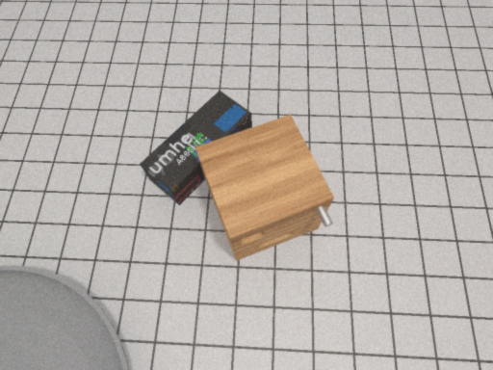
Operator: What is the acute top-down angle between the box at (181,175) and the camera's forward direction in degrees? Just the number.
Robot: 45
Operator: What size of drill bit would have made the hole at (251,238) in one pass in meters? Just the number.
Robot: 0.018
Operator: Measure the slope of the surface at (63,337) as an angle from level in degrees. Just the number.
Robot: 1
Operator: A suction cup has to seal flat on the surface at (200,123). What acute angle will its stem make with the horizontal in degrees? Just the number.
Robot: 90
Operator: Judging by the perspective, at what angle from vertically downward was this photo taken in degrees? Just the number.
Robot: 24
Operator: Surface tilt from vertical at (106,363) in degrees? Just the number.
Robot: 63
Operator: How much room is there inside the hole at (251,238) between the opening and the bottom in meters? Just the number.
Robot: 0.004
